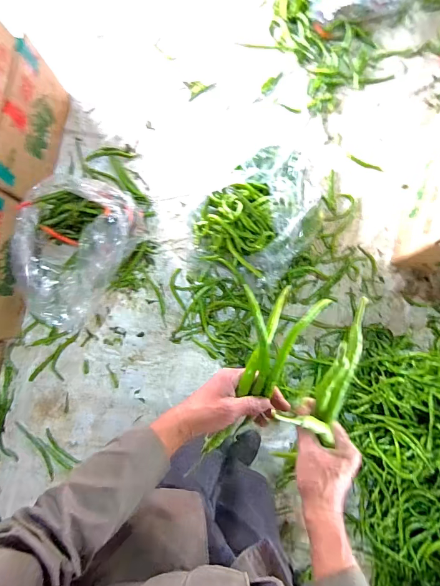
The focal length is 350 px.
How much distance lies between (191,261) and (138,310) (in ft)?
0.938

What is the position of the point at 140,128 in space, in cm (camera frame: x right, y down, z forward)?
(-32.6, -67.3, 143.7)

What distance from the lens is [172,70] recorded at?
4.698 ft

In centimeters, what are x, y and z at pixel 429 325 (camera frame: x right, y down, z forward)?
(78.0, 12.2, 130.5)

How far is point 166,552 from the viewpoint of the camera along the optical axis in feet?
1.517

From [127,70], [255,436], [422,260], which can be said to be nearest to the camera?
[422,260]

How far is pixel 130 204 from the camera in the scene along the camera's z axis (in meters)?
1.239

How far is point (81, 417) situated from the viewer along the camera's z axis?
1359mm

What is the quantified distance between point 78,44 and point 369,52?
1.130 metres

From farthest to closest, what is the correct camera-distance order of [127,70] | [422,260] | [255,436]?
1. [127,70]
2. [255,436]
3. [422,260]

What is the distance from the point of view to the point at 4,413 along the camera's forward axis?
1.394 m

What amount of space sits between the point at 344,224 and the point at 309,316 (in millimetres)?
1004

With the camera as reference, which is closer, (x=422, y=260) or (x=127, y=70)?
(x=422, y=260)

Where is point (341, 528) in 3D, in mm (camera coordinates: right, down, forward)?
(148, 286, 420)

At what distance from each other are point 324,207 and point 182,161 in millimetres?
589

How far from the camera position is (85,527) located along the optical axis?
1.271ft

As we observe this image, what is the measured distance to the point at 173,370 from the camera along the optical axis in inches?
52.46

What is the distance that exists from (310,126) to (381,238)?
1.679 ft

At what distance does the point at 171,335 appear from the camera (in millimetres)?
1344

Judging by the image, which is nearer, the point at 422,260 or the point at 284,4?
the point at 422,260

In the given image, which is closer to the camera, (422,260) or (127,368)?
(422,260)

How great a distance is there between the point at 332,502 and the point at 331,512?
0.011 m

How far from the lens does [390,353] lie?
1.242m
